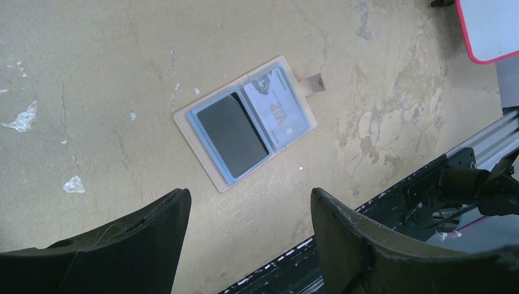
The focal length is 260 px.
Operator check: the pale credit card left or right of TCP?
Right, judging by the image.
